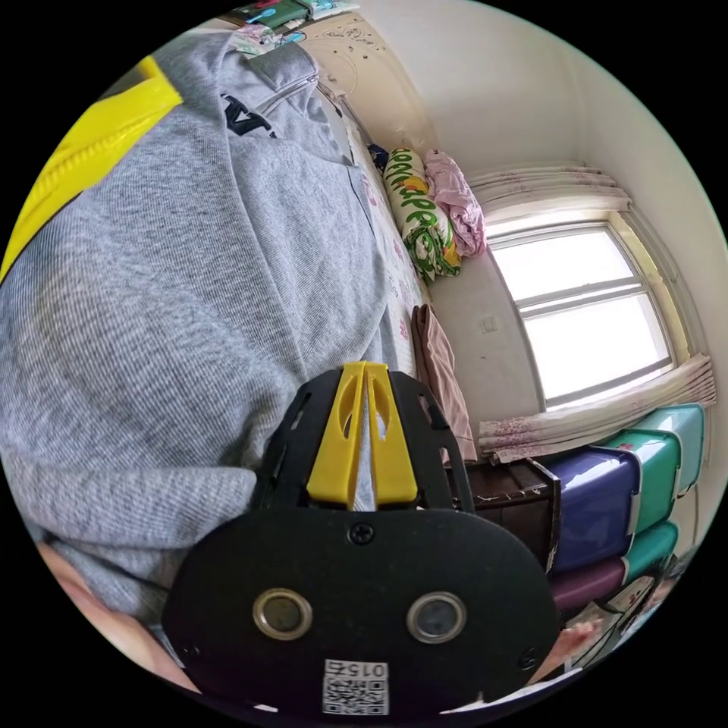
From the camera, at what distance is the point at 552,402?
1.17 meters

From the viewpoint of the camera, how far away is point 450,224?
3.554ft

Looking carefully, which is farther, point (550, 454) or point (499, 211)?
point (499, 211)

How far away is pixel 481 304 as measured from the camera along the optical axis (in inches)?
54.14

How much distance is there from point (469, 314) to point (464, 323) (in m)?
0.08

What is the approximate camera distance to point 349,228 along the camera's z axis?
0.25 meters

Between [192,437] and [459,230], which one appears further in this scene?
[459,230]

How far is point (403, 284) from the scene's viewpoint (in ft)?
2.05

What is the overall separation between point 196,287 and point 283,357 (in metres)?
0.06

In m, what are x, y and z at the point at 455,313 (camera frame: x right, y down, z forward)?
(0.655, -0.410, 1.468)

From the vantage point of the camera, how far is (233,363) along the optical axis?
84mm

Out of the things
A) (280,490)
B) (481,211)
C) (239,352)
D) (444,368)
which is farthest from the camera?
(481,211)

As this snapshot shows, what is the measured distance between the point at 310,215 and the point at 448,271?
1523 mm

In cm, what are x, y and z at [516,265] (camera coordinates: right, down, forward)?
(129.9, -90.3, 146.2)

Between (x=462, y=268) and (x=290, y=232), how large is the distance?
5.527 feet

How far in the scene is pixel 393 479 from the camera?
6.3cm

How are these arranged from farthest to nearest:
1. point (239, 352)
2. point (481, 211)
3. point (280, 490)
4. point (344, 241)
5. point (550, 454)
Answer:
point (481, 211) → point (550, 454) → point (344, 241) → point (239, 352) → point (280, 490)

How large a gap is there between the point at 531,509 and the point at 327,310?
0.78 m

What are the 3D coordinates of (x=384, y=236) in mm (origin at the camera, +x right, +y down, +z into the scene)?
(56, -398, 571)

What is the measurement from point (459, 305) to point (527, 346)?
1.850ft

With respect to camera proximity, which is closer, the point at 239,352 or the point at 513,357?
the point at 239,352

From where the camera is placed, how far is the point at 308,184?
0.16 m

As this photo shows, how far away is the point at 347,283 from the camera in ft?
0.70
